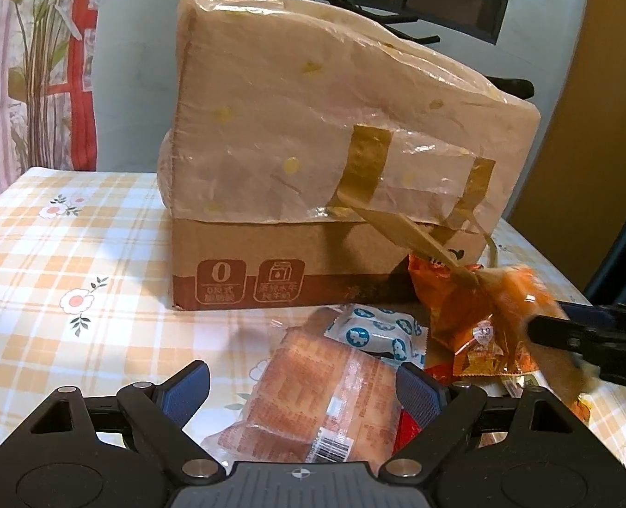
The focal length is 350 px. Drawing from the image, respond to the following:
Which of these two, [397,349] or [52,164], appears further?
[52,164]

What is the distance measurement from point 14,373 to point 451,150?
356mm

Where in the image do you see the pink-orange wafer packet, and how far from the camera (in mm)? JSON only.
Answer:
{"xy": [309, 401], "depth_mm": 171}

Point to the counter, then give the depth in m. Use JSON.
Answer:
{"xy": [55, 272], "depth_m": 0.252}

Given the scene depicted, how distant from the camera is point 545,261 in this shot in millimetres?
534

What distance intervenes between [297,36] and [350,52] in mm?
32

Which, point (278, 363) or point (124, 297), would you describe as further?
point (124, 297)

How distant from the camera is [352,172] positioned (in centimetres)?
22.2

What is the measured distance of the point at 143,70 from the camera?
93.9cm

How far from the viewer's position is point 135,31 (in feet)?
2.720

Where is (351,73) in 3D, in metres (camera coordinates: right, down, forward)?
(0.022, -0.104, 0.179)

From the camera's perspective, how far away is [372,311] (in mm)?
265

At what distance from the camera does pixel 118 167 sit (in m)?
1.047

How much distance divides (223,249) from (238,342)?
0.232 ft

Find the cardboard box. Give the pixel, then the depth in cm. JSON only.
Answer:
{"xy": [235, 267], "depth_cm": 24.3}

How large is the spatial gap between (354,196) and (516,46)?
140.7 cm

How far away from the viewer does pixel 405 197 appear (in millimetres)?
249

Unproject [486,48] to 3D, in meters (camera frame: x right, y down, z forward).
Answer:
(0.718, -0.868, 1.119)

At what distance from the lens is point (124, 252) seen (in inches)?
11.75

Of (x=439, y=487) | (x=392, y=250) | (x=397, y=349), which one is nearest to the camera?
(x=439, y=487)
